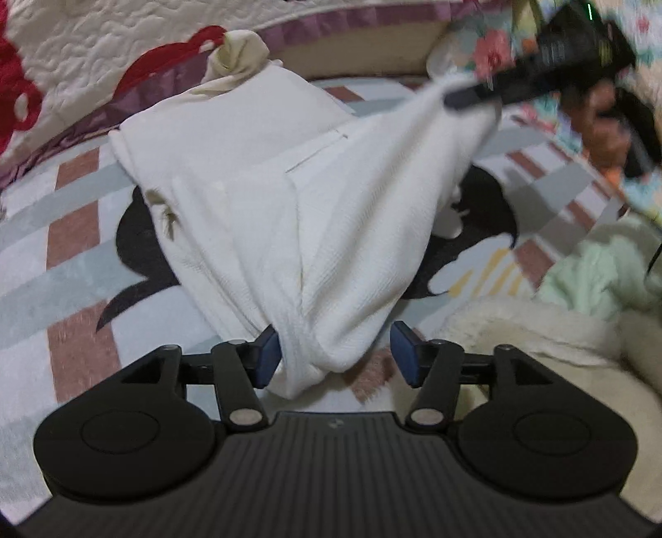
### i need the depth for the spot at (478, 179)
In metres, please.
0.367

### i need the depth for the spot at (558, 78)
In metres, please.
0.144

### i need the depth for the spot at (504, 21)
In metres, please.
0.504

### i need the depth for the spot at (212, 242)
In metres, please.
0.201

### i need the depth for the spot at (102, 289)
In metres, please.
0.200

### i need the depth for the spot at (384, 363)
In metres, please.
0.205

### need distance the spot at (102, 289) to the spot at (384, 363)
In metres, please.
0.231

### How far does the camera sit from the spot at (320, 103)? In metres, please.
0.344

